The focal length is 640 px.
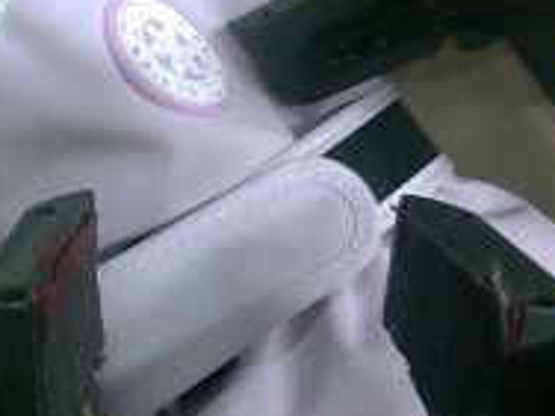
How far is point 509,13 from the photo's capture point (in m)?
0.116

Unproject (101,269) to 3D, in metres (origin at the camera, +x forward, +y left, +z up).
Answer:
(0.112, 0.032, -0.011)

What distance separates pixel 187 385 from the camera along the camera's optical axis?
11.2 centimetres

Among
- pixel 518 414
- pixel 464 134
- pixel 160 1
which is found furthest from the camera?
pixel 464 134

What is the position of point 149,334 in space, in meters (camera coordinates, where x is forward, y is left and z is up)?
(0.110, 0.023, -0.022)

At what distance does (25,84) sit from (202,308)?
54 mm

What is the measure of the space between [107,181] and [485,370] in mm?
77

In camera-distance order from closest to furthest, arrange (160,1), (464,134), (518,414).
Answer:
(518,414) < (160,1) < (464,134)

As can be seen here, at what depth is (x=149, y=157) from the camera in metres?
0.122

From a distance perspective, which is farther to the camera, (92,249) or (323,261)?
(323,261)

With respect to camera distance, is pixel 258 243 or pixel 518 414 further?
pixel 258 243

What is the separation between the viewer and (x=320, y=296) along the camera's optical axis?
12.4 centimetres

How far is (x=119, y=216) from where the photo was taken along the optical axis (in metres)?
0.124

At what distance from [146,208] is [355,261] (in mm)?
42

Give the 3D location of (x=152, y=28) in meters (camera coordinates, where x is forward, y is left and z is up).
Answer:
(0.128, 0.025, 0.036)

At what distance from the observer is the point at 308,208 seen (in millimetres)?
129

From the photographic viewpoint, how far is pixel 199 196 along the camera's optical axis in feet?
0.414

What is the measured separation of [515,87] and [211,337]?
10.4 cm

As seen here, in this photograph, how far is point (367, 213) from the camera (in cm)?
13.0

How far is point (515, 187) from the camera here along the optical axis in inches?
6.93

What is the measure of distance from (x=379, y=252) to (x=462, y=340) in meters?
0.047

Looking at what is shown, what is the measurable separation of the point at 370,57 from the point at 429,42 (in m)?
0.012

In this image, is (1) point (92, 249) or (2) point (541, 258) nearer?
(1) point (92, 249)
